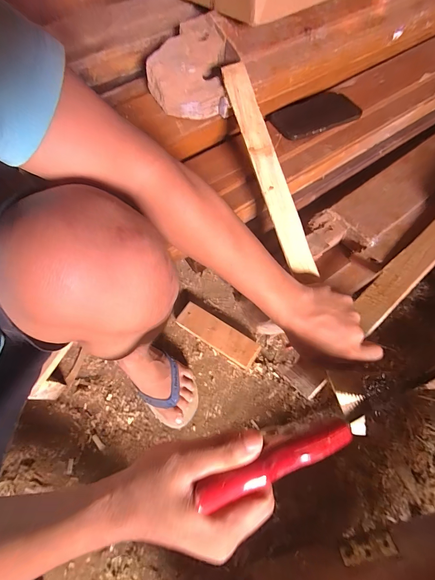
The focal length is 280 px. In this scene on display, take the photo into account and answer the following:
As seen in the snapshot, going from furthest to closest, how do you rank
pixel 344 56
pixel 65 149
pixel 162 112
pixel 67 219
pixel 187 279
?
pixel 187 279 → pixel 344 56 → pixel 162 112 → pixel 65 149 → pixel 67 219

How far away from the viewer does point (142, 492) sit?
0.183 meters

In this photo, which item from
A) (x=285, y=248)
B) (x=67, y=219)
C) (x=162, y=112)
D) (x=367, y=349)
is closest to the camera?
(x=67, y=219)

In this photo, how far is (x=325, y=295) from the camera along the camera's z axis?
327mm

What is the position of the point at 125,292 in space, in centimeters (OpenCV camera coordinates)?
(-5.8, 0.2, 17.7)

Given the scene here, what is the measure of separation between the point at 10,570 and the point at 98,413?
42.2 centimetres

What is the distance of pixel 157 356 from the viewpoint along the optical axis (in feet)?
1.799

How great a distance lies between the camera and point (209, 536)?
0.559ft

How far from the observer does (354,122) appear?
1.606ft

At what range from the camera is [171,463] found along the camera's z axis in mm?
182

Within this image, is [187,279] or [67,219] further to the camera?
[187,279]

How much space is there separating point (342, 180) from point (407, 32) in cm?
28.3

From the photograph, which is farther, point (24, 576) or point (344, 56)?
point (344, 56)

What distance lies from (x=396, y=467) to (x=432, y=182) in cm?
53.4

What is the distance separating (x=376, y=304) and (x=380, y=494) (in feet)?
1.251

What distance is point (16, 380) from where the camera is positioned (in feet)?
1.401

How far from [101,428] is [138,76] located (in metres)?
0.657

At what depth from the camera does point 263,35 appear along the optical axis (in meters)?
0.406

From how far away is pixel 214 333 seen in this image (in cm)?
62.0

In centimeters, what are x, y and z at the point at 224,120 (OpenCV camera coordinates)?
(1.1, -26.2, 43.2)

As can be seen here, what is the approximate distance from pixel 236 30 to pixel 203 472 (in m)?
0.544

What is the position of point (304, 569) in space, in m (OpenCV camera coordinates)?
(0.126, 0.405, 0.403)

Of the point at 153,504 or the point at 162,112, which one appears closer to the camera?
the point at 153,504
